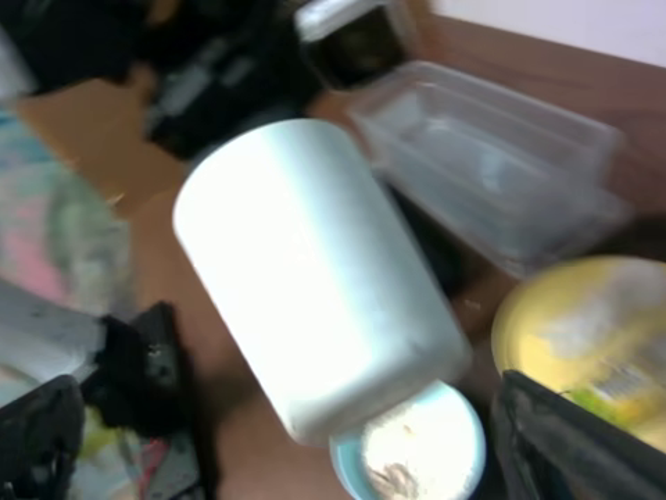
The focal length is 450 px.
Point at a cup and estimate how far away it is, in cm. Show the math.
Location: (311, 278)
Endpoints: (239, 137), (389, 407)
Size in the image = sqrt((389 - 239)^2 + (407 - 137)^2) = 309 px
Actual size: about 9.6 cm
Distance = focal length * actual size / size in the image = 450 * 9.6 / 309 = 14.0 cm
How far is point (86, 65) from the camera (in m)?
0.253
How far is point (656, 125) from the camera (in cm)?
51.3
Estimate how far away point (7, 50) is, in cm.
24.3
